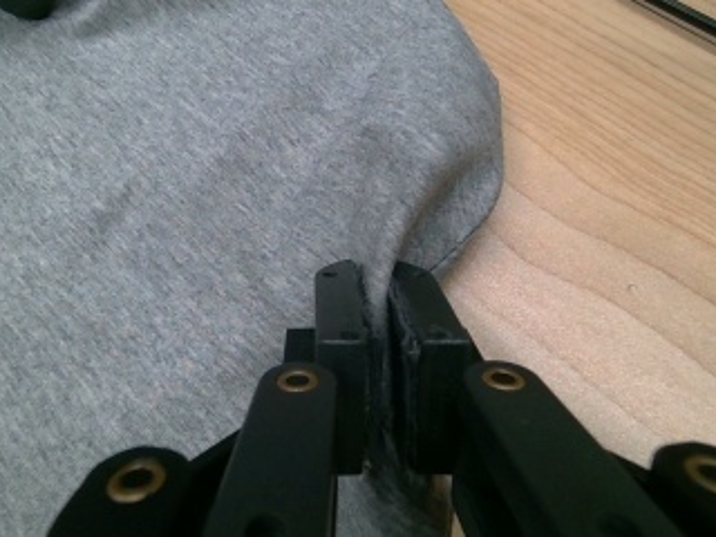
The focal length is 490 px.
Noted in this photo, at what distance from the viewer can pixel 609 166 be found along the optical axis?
129mm

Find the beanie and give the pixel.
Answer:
[133, 182]

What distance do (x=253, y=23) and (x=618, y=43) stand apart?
110 mm

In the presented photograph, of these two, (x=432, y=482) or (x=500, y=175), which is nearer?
(x=432, y=482)

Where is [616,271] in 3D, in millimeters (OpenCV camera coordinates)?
(61, 1, 119)

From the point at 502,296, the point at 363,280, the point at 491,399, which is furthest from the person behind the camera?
the point at 502,296

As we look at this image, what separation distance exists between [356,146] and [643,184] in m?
0.07

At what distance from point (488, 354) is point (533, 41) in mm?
95

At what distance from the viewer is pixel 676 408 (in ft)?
0.35

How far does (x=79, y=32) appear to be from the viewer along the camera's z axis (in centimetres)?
15.6

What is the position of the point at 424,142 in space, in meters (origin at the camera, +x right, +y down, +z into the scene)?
(0.013, -0.025, 0.097)

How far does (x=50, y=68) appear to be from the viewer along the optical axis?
0.15m

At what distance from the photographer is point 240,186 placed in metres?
0.11

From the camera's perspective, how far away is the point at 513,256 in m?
0.12

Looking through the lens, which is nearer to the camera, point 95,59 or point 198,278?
point 198,278

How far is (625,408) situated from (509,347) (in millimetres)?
26

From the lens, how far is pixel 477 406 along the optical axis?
6.3cm

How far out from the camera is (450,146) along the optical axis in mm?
97
